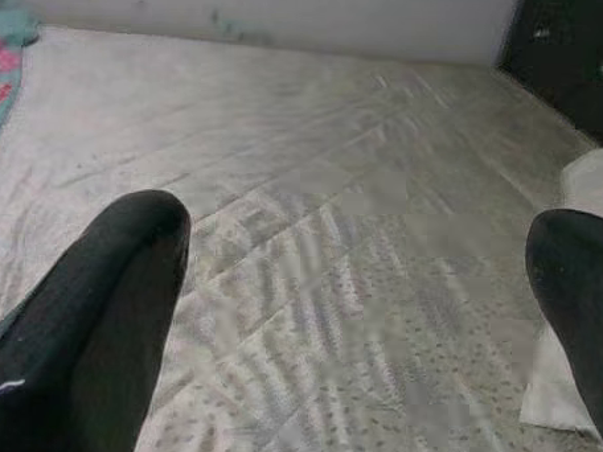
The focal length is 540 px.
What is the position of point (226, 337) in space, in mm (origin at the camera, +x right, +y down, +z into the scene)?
(-79, 118, 582)

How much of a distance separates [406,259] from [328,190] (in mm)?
182

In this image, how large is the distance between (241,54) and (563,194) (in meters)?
0.795

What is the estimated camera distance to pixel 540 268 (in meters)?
0.097

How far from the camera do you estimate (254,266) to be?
2.230ft

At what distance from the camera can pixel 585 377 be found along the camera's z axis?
3.37 inches

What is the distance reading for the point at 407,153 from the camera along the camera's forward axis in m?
0.996

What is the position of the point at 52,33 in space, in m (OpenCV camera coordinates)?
(-0.557, -0.431, 1.196)

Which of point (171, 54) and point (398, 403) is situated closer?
point (398, 403)

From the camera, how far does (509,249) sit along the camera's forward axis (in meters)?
0.799

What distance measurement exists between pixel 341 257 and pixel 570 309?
63.2cm

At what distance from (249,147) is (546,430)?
2.013 feet

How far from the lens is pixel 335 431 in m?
0.512

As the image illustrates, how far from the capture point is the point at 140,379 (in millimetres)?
84

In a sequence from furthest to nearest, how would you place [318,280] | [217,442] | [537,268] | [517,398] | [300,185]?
[300,185], [318,280], [517,398], [217,442], [537,268]

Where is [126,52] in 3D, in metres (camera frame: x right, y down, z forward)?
(-0.389, -0.387, 1.187)

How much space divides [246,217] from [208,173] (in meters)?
0.124

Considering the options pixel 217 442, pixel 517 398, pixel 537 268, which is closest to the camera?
pixel 537 268

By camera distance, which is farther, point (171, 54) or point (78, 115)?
point (171, 54)

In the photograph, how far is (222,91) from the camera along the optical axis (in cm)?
109.4

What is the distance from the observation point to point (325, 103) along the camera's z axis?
1.126 metres

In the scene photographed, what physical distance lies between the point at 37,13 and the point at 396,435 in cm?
124.3

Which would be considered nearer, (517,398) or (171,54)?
(517,398)
